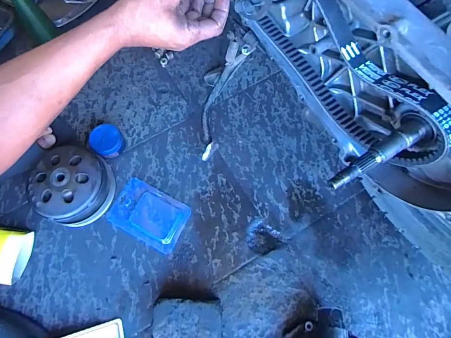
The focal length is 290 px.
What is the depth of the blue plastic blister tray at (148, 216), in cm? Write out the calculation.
Opposite edges: (116, 198), (181, 233)
True size ≈ 13.6 cm
Size in the image = sqrt((181 - 116)^2 + (233 - 198)^2) = 74 px
Depth = focal length * true size / size in the image = 290 * 13.6 / 74 = 53.3 cm
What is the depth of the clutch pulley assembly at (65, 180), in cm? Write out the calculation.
Opposite edges: (26, 185), (115, 185)
True size ≈ 16.1 cm
Size in the image = 115 - 26 = 89 px
Depth = focal length * true size / size in the image = 290 * 16.1 / 89 = 52.5 cm
